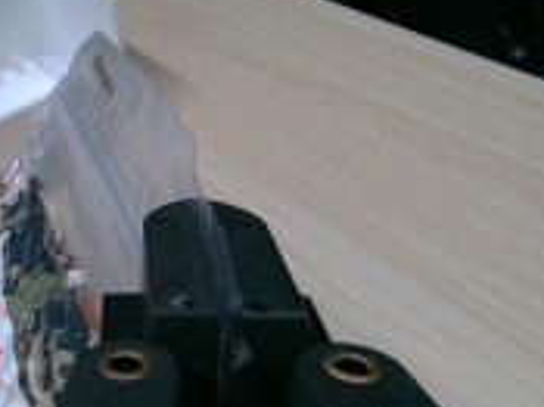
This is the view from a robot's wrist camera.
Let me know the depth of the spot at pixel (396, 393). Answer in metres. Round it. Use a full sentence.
Measured from the camera, the spot at pixel (396, 393) is 0.07 metres away.
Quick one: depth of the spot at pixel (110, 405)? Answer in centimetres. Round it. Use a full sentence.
The spot at pixel (110, 405) appears at a camera distance of 6 centimetres.
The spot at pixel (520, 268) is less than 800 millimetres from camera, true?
Yes.
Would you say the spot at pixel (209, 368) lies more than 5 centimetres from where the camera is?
Yes.
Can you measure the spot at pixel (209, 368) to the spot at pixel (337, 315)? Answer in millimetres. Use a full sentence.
A straight line from the spot at pixel (209, 368) to the spot at pixel (337, 315) would be 271 millimetres long.
